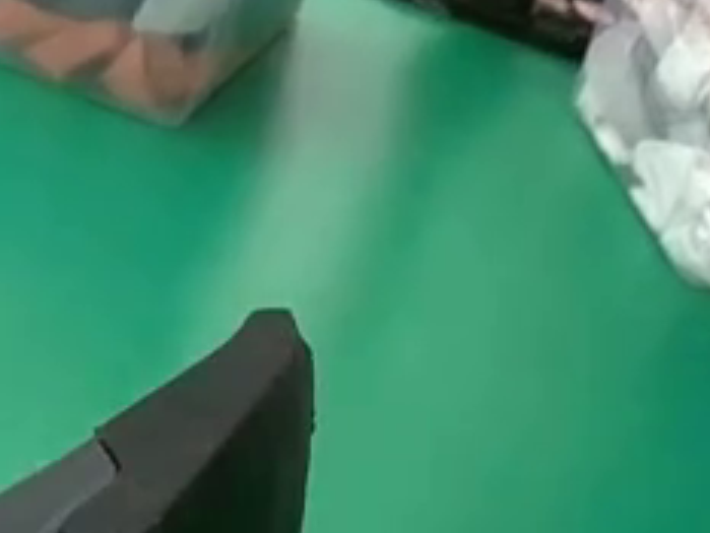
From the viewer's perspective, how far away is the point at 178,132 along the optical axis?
1.603 feet

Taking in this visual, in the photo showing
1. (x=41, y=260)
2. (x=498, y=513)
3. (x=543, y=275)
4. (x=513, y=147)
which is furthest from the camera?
(x=513, y=147)

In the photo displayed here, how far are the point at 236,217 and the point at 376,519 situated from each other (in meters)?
0.168

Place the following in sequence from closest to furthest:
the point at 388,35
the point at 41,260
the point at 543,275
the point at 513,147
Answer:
the point at 41,260 < the point at 543,275 < the point at 513,147 < the point at 388,35

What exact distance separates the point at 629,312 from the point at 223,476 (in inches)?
16.58

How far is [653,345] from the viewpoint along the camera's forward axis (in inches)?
17.85

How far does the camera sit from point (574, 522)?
34.7 centimetres

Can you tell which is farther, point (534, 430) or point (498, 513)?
point (534, 430)

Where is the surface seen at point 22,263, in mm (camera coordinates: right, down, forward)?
(-122, -2, 378)

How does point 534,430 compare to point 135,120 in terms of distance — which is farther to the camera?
point 135,120

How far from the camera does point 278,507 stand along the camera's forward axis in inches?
3.61

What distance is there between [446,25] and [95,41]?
0.363 m

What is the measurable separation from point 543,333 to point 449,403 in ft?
0.255

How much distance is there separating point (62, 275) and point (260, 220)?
0.324ft

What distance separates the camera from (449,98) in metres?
0.620

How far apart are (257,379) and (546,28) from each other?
707mm

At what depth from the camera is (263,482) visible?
8.7 centimetres

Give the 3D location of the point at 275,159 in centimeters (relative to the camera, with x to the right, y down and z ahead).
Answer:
(-3.8, -5.4, 49.4)

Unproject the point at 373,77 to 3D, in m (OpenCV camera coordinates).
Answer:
(0.012, -0.119, 0.613)

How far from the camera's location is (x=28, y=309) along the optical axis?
1.177 ft

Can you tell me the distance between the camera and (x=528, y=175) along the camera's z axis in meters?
0.565

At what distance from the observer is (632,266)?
0.512m

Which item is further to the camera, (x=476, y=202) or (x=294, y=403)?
(x=476, y=202)
